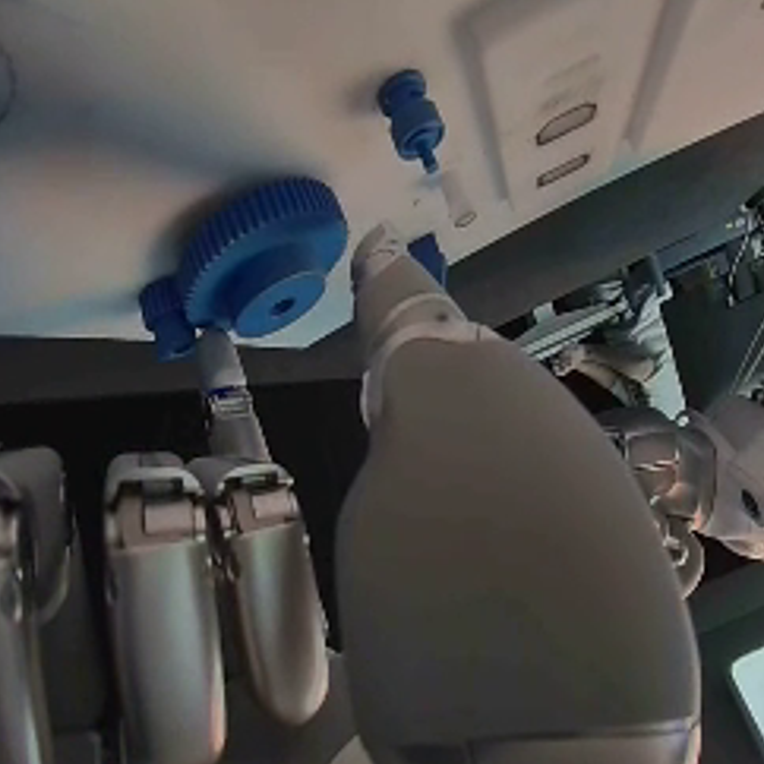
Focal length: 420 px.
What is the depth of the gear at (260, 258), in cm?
12.6
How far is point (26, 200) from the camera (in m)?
0.080
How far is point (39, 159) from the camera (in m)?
0.072
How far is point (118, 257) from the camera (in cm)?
11.8
